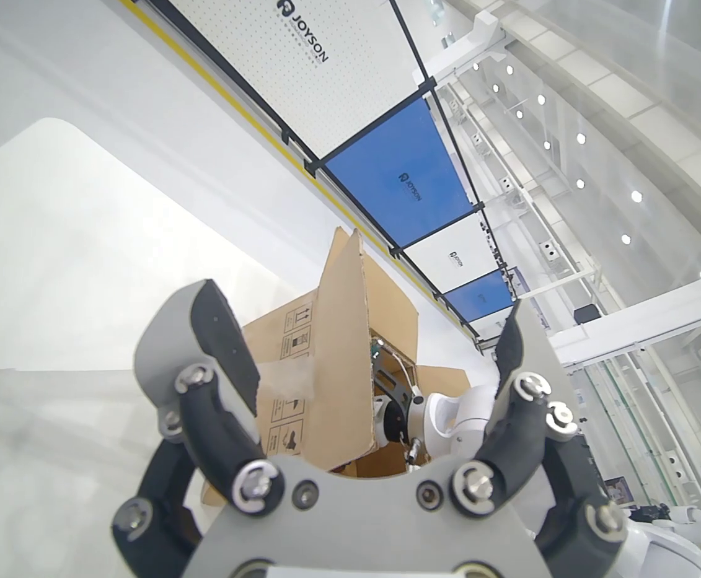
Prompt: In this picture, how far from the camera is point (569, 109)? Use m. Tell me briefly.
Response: 7.57 meters, roughly.

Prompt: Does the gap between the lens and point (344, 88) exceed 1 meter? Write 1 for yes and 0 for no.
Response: 1

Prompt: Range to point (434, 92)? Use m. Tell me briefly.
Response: I'd estimate 2.04 meters.

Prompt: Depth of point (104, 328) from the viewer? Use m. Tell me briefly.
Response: Looks like 0.33 meters.

